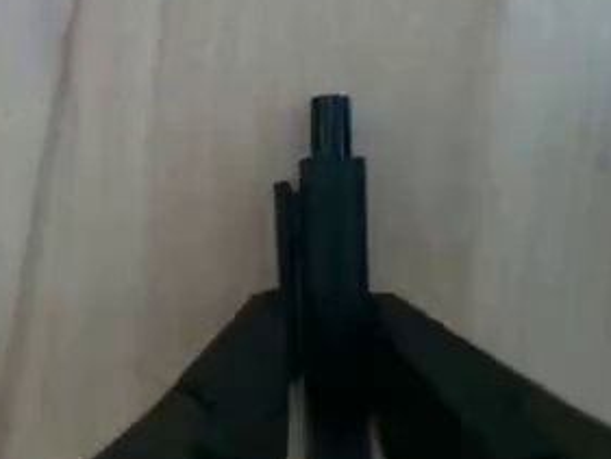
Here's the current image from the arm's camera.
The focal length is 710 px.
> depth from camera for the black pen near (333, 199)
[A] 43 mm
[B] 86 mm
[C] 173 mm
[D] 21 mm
B
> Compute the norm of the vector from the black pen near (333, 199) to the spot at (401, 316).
16 mm
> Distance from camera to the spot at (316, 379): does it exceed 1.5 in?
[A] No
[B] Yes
B
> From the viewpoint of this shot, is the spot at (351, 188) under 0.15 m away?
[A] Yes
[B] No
A
